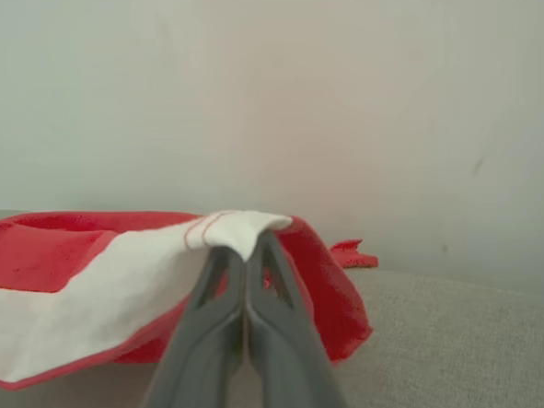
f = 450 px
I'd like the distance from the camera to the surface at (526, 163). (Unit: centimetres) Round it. 30
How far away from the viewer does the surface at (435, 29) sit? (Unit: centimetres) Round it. 29
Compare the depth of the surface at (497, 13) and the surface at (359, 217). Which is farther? surface at (359, 217)
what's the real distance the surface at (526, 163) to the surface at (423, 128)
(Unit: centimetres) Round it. 7
